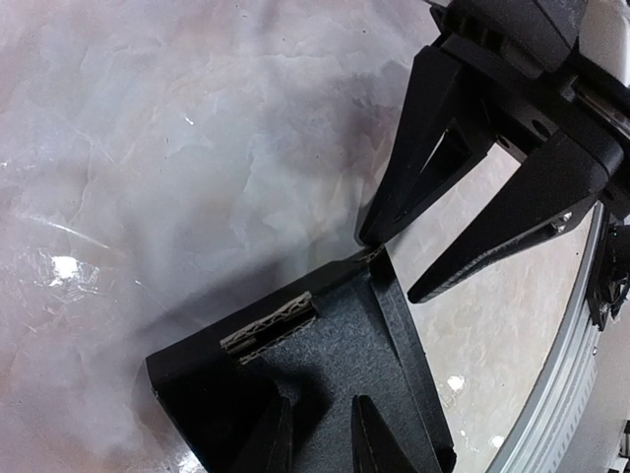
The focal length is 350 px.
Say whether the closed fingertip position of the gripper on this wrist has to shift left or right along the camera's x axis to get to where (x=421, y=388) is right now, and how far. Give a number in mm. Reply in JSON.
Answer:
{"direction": "right", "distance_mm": 44}

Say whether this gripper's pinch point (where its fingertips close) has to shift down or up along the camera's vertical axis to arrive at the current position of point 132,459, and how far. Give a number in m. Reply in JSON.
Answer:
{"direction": "down", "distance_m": 0.029}

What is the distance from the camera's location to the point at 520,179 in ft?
0.306

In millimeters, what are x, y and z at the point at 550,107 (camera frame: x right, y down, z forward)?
(74, -41, 87)

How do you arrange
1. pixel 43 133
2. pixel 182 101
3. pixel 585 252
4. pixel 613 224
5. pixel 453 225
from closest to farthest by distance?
pixel 43 133
pixel 182 101
pixel 453 225
pixel 585 252
pixel 613 224

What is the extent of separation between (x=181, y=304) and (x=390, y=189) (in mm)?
83

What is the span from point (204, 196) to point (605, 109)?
0.139 metres

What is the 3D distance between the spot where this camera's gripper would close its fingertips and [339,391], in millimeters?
15

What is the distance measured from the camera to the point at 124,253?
0.337ft

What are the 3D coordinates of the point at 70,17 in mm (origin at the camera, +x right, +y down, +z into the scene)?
(-97, -86, 93)

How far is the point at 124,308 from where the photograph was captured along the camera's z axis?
0.332 ft

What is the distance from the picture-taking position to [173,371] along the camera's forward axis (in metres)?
0.086

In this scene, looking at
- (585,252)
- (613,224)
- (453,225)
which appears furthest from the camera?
(613,224)

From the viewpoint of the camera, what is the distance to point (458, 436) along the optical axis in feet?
0.566

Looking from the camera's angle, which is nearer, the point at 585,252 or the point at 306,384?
the point at 306,384

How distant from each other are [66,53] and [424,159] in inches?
5.50

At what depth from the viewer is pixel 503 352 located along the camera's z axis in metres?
0.197

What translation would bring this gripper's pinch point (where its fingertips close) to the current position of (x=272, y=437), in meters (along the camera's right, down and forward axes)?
(-0.011, -0.005, -0.023)

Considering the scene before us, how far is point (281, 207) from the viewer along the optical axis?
0.430 ft

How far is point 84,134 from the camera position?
3.84 inches

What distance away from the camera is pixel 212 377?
0.289 feet

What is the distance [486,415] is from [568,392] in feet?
0.500

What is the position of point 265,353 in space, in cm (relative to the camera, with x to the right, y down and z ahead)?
(-1.5, 3.3, 9.6)

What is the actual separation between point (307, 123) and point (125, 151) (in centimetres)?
7.3

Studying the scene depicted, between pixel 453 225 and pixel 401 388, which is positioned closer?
pixel 401 388

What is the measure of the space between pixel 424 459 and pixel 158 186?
0.505 ft

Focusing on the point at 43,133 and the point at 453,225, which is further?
the point at 453,225
